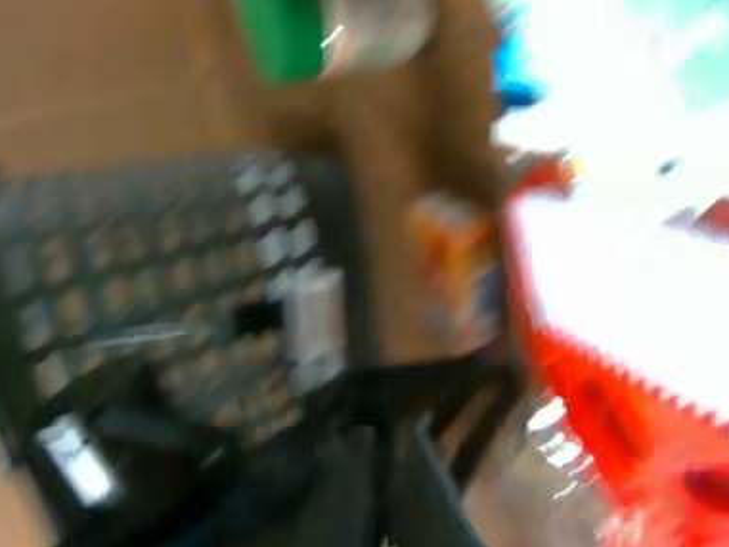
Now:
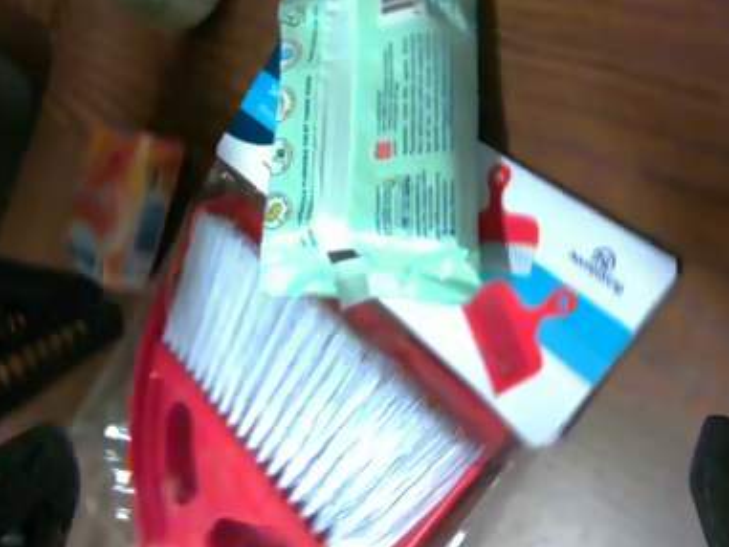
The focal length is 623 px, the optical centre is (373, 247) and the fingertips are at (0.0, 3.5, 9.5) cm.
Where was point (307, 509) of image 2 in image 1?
out of view
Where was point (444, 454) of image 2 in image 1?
out of view
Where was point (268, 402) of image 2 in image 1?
[674, 350]
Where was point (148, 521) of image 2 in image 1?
[617, 488]
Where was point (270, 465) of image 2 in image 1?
[696, 407]
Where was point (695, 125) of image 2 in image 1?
out of view
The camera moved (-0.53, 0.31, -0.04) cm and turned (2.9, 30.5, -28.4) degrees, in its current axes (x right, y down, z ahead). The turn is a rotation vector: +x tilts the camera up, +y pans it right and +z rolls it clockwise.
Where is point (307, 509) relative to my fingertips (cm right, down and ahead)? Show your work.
Same point in image 1: out of view, so can't triangulate
Depth by eye ≈ 20.8 cm
Right of the camera = (x - centre x) × depth / focal length = (307 - 373) × 20.8 / 623 = -2.2 cm
Down from the camera = (y - centre y) × depth / focal length = (509 - 247) × 20.8 / 623 = 8.7 cm
From the fingertips = (right, down, depth) - fingertips = (-2.2, 8.7, 20.8) - (0.0, 3.5, 9.5) = (-2.2, 5.2, 11.3) cm
Would closing now pinch that exact spot? no
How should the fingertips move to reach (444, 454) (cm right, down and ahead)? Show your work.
Same point in image 1: out of view, so can't triangulate
Depth by eye ≈ 18.4 cm
Right of the camera = (x - centre x) × depth / focal length = (444 - 373) × 18.4 / 623 = 2.1 cm
Down from the camera = (y - centre y) × depth / focal length = (454 - 247) × 18.4 / 623 = 6.1 cm
From the fingertips = (right, down, depth) - fingertips = (2.1, 6.1, 18.4) - (0.0, 3.5, 9.5) = (2.1, 2.6, 8.9) cm
Would closing now pinch that exact spot? no
